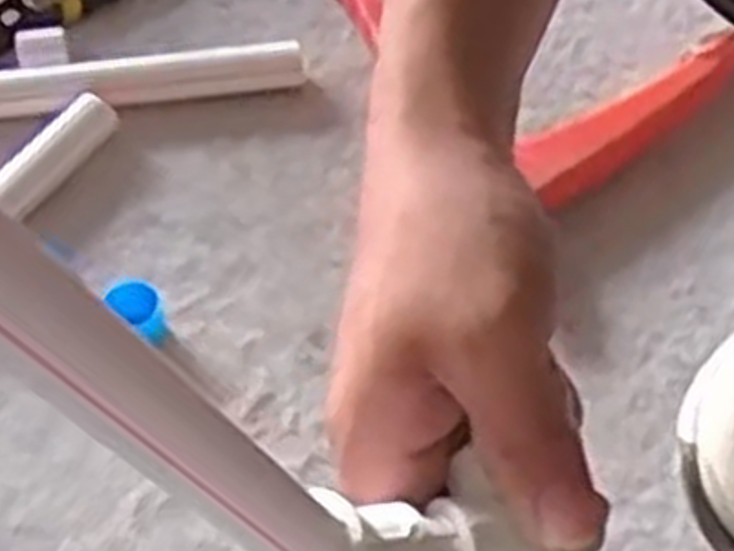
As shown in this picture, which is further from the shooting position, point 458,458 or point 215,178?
point 215,178

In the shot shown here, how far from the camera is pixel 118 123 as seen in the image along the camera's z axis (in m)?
0.626

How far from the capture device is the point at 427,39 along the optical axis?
0.423 m

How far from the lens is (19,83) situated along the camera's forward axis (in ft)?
2.086

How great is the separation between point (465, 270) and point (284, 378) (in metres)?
0.181

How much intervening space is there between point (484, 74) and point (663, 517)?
18.5 centimetres

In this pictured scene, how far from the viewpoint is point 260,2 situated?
0.682m

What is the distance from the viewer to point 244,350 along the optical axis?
569 mm

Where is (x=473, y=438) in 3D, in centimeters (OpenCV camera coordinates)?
(3.0, 4.6, 41.2)

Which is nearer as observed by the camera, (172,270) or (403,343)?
(403,343)

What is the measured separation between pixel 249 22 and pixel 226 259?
0.445ft

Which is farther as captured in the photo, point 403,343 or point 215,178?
point 215,178

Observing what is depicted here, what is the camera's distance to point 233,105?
633mm

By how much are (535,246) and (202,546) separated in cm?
18.5

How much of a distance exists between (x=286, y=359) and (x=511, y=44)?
0.175 meters

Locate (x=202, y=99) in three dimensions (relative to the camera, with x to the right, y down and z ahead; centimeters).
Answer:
(-7.4, -7.8, 63.8)

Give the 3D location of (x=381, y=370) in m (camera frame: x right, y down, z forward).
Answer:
(0.004, 0.026, 0.393)

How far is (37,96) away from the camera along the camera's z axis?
632mm

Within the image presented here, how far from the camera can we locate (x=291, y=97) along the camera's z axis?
63.9 cm

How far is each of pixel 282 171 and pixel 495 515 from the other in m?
0.256

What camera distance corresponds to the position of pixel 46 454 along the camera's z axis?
54.3cm
